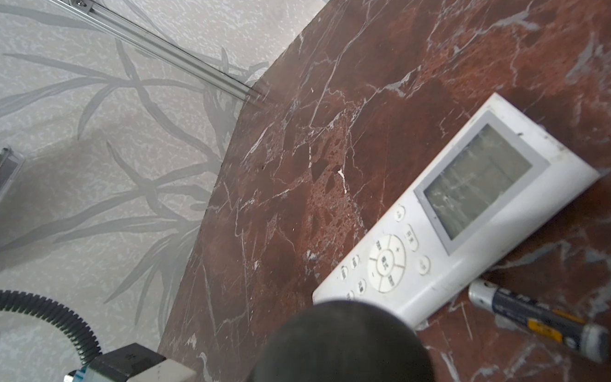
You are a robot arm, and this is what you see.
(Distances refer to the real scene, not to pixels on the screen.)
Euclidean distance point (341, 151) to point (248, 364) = 194 mm
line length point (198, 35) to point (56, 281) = 530 mm
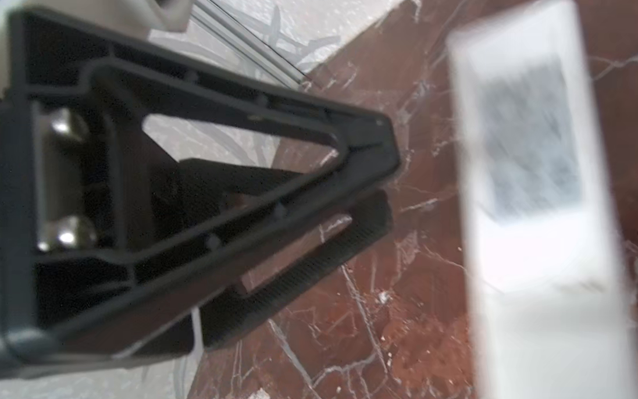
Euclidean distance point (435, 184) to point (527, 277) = 183 mm
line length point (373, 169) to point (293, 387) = 313 mm
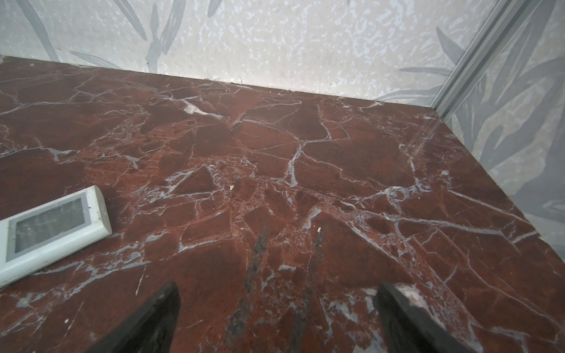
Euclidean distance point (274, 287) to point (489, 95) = 462 mm
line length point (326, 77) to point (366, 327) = 398 mm
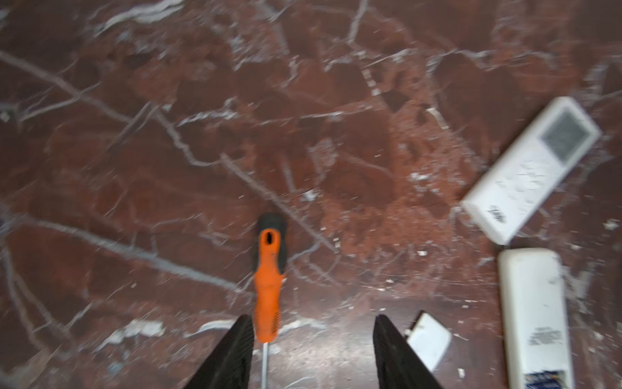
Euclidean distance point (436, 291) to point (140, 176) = 301 mm
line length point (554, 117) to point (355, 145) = 208 mm
